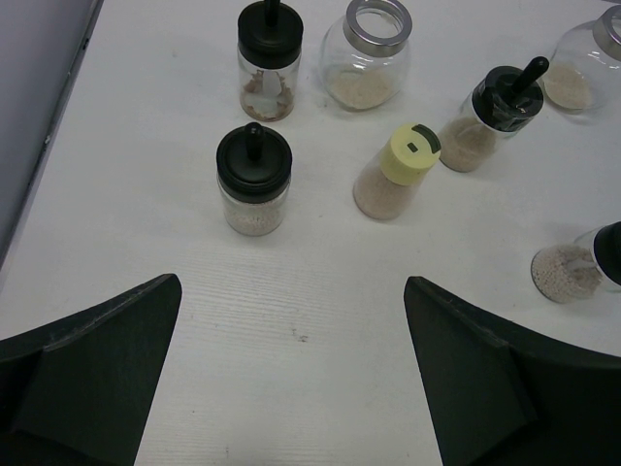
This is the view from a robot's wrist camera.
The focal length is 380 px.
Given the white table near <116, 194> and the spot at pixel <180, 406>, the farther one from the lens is the white table near <116, 194>.
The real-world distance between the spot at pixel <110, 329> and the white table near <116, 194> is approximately 0.34 m.
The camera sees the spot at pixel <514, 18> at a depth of 0.55 m.
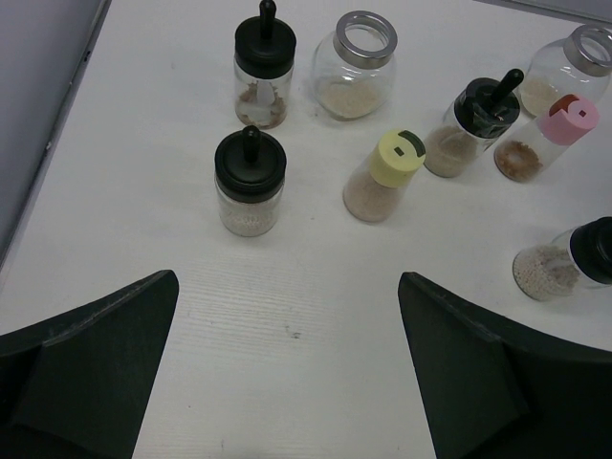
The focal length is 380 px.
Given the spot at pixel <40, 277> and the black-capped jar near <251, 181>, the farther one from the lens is the spot at pixel <40, 277>.
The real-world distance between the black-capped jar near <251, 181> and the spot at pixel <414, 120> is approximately 0.29 m.
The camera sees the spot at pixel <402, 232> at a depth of 0.43 m.
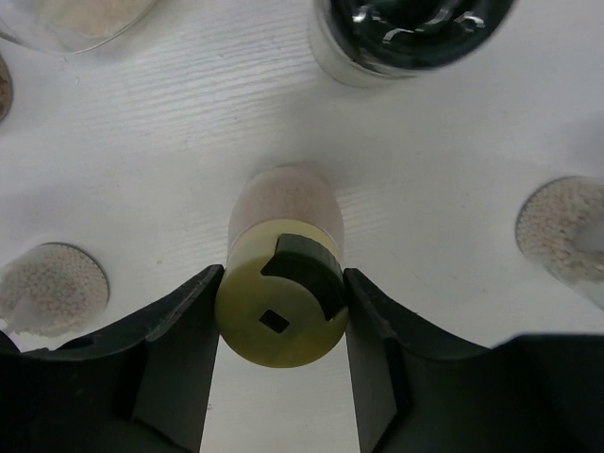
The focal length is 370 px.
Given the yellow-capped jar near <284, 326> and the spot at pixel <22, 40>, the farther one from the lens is the spot at pixel <22, 40>.
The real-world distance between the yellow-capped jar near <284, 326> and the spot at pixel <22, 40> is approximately 0.23 m.
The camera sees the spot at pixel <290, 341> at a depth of 0.12 m.
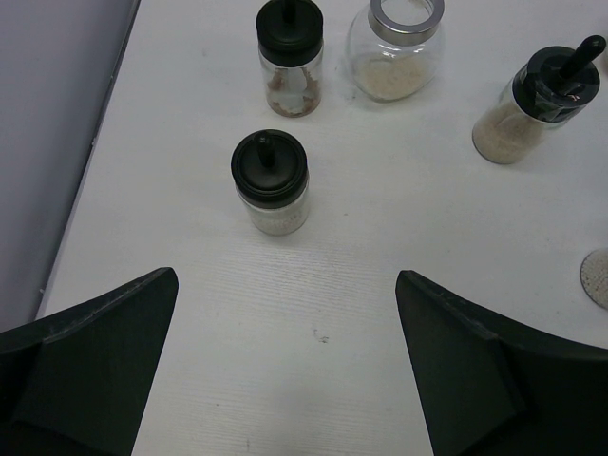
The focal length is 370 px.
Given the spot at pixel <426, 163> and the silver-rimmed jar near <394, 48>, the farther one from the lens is the spot at pixel <426, 163>.
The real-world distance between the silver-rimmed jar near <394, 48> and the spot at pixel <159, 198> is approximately 0.28 m.
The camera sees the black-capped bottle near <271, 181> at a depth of 0.29 m.
